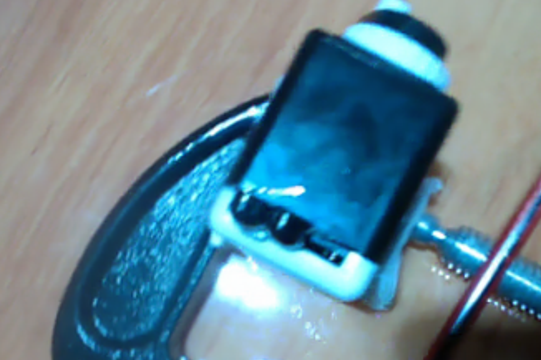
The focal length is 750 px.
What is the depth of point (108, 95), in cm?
27.4
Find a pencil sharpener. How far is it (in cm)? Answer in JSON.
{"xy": [322, 199], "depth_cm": 18.4}
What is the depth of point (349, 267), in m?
0.186
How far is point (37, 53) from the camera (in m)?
0.275
